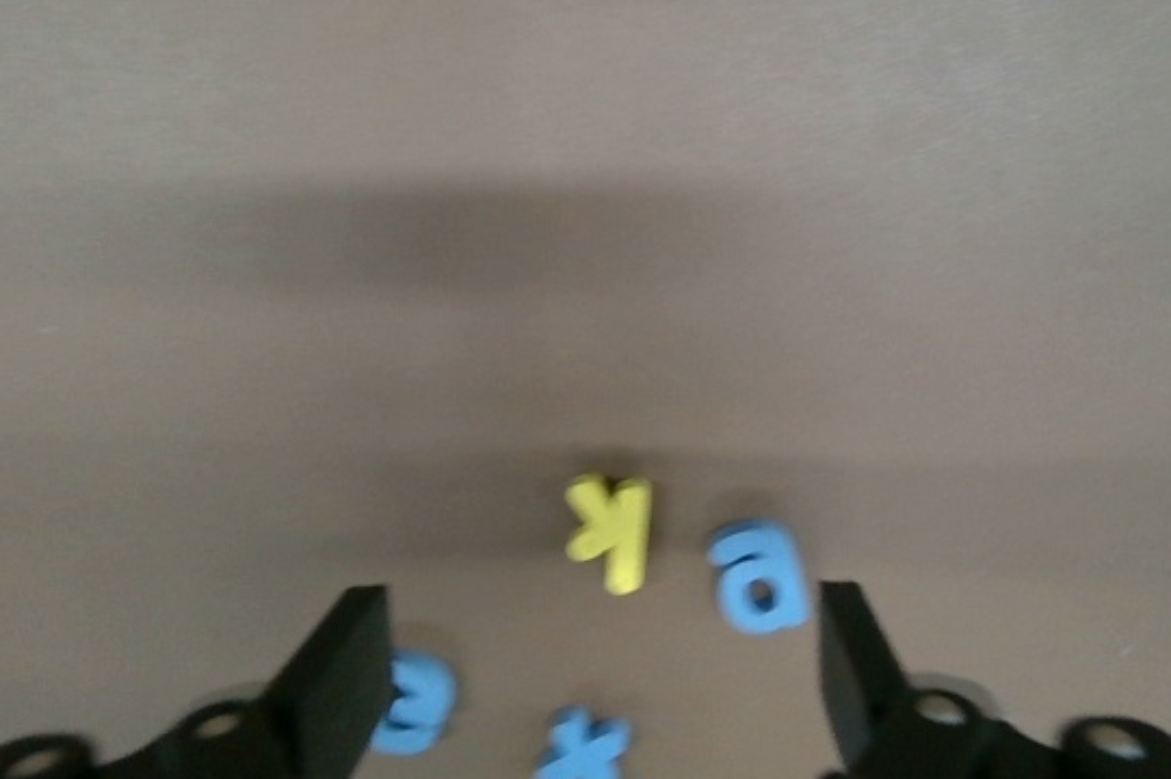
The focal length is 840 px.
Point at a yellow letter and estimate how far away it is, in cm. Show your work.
Position in the image: (613, 529)
Edges: (577, 531), (646, 538)
Apparent size = √((646 − 577)² + (538 − 531)²) = 69 px
Real size ≈ 2.0 cm
Depth = focal length × real size ÷ apparent size = 840 × 2.0 ÷ 69 = 24.3 cm
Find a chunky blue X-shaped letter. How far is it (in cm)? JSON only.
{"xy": [583, 754], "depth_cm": 25.7}
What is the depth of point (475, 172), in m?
0.23
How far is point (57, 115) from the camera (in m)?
0.24
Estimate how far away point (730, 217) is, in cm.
23.2
